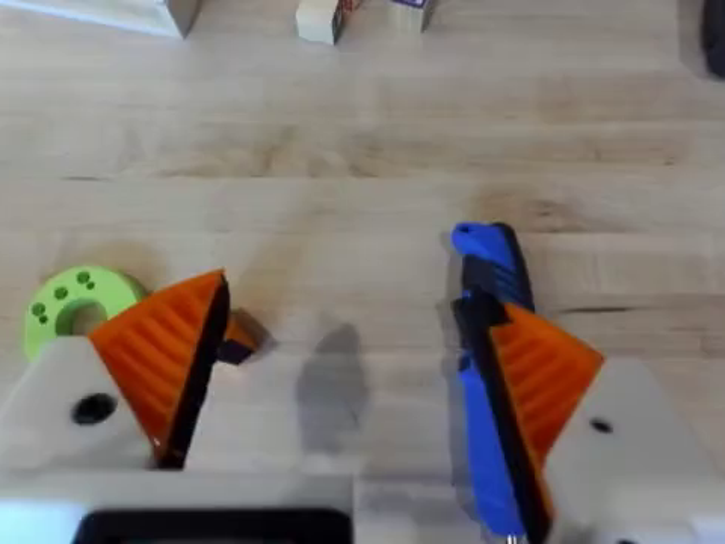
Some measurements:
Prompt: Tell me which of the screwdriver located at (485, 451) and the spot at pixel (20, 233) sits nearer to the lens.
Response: the screwdriver located at (485, 451)

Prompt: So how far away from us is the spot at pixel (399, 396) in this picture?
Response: approx. 38.9 centimetres

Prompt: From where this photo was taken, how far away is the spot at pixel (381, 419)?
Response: approx. 38.6 centimetres

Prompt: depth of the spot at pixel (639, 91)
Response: approx. 44.2 centimetres

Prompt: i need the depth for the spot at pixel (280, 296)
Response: approx. 40.7 centimetres

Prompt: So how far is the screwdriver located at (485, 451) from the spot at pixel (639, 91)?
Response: approx. 30.7 centimetres

